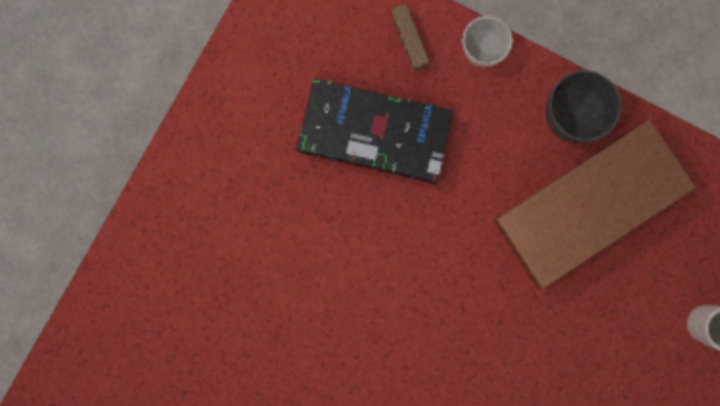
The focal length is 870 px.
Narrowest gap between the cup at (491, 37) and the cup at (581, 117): 3 inches
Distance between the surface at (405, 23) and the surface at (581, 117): 11 inches
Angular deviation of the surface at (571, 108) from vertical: 90°
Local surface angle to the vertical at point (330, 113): 90°
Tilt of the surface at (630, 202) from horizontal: 0°
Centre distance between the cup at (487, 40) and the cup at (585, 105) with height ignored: 6 inches
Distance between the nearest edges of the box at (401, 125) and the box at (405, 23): 2 inches
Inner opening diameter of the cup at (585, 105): 3 inches
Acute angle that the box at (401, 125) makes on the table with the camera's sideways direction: 13°
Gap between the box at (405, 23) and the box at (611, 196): 9 inches
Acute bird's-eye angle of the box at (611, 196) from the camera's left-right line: 33°
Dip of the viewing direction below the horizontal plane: 86°
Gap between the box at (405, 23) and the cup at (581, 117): 6 inches
